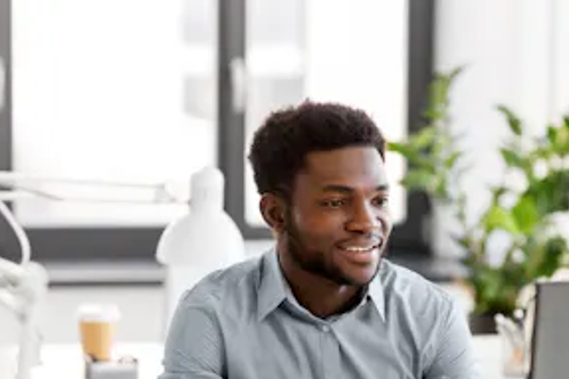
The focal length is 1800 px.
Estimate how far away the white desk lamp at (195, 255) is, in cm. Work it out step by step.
Opposite edges: (213, 165), (165, 324)
True size ≈ 33.4 cm
Size in the image = √((213 - 165)² + (324 - 165)²) = 166 px
Distance = focal length · true size / size in the image = 1800 · 33.4 / 166 = 362.2 cm
